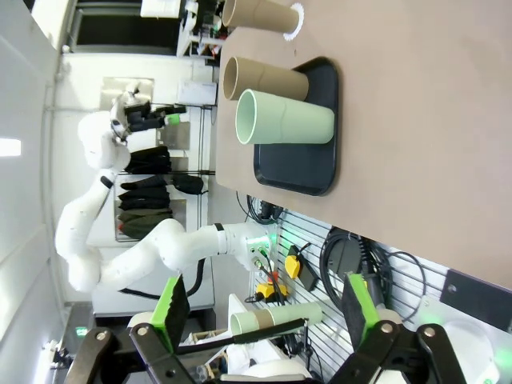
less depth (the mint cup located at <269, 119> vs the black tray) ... the mint cup
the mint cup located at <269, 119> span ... 170 mm
